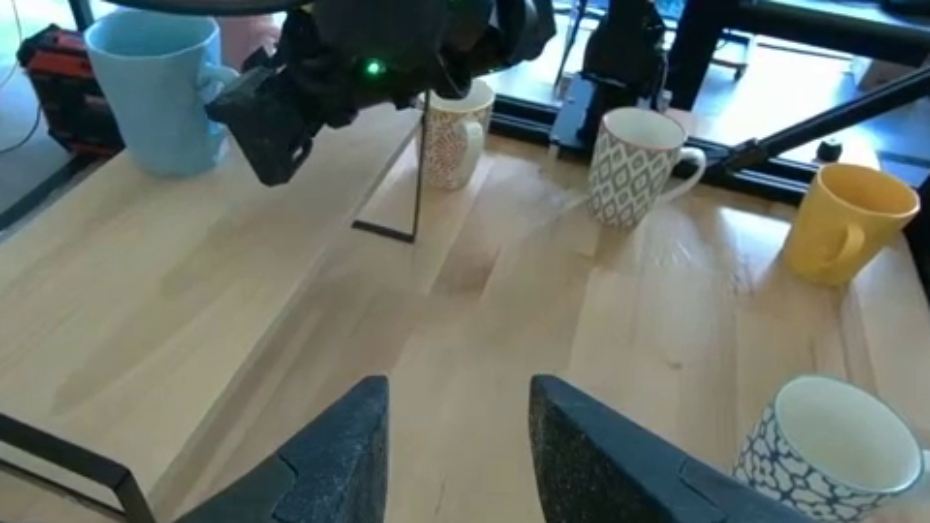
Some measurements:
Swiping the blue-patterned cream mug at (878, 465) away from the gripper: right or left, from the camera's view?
Right.
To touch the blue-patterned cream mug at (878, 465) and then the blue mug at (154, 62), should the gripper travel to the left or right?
Left.
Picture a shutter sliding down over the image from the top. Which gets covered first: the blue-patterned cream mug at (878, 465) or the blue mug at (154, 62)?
The blue mug.
